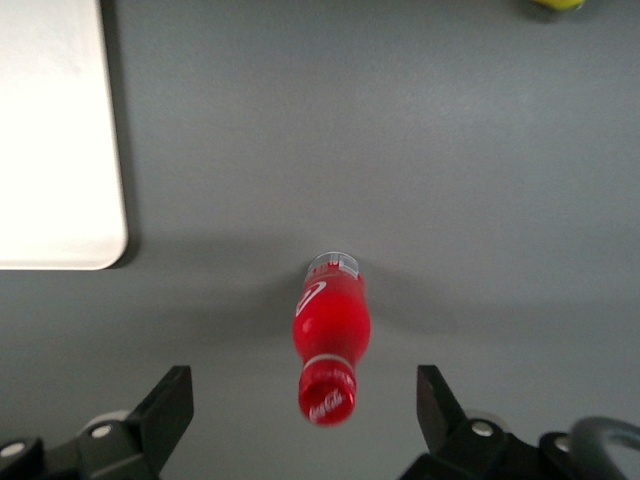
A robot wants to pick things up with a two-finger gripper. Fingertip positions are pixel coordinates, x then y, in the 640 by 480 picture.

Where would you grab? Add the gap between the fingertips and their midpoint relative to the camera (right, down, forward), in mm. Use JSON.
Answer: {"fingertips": [[280, 353], [376, 354]], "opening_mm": 52, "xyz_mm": [2, 61, 208]}

